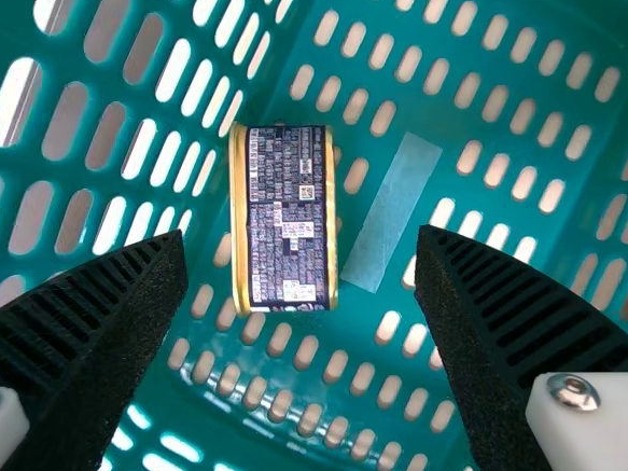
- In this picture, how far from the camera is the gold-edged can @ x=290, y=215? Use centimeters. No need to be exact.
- 20 centimeters
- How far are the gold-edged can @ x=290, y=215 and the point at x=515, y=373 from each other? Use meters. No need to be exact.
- 0.14 meters
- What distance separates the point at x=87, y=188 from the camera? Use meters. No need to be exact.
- 0.16 meters
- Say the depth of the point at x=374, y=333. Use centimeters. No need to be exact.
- 26 centimeters
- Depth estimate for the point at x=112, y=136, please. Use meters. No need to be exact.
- 0.16 meters
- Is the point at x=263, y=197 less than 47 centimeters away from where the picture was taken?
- yes
